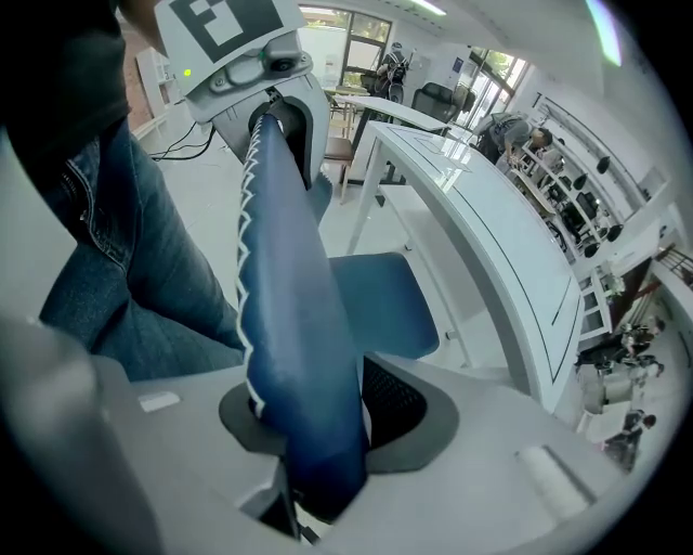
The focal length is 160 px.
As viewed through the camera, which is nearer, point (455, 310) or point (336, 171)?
point (455, 310)

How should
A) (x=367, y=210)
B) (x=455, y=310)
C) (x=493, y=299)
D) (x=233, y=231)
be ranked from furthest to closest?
(x=233, y=231) → (x=367, y=210) → (x=455, y=310) → (x=493, y=299)

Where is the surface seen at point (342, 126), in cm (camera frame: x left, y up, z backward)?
(1.4, 195.9, -175.9)

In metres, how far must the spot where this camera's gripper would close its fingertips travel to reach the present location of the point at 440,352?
1.08

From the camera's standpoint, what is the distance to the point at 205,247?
0.98 m

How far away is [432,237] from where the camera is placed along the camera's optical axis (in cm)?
48.1

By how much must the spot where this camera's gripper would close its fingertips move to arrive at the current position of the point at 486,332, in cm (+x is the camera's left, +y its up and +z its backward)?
(-40.8, -11.5, -25.0)

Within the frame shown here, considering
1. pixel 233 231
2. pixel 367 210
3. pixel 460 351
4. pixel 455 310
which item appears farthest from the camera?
pixel 233 231

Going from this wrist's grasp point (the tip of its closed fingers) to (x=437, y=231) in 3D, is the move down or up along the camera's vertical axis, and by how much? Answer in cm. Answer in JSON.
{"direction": "up", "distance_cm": 19.1}

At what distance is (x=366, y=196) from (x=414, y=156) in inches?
12.41

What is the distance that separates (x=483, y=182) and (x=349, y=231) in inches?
37.24

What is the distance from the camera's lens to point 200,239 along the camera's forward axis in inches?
39.10

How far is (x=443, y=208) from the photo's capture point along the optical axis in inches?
10.51

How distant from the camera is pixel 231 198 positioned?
1210 mm

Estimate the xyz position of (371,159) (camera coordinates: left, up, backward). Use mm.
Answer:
(-95, 382, -487)

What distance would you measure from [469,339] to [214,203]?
1.86 meters

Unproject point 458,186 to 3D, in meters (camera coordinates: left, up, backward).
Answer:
(-0.239, 0.178, -0.277)

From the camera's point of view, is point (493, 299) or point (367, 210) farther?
point (367, 210)

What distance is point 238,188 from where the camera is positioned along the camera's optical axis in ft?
4.20

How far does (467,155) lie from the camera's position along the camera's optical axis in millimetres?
423

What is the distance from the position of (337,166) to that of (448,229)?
1755mm

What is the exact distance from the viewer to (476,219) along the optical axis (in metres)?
0.23

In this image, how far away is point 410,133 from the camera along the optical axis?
39.8cm

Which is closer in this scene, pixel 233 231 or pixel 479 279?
pixel 479 279

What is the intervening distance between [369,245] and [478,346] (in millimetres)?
933

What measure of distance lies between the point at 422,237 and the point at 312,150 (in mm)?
440

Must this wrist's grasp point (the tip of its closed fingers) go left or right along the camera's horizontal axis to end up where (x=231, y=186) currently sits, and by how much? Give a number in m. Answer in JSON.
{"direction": "left", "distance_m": 1.071}
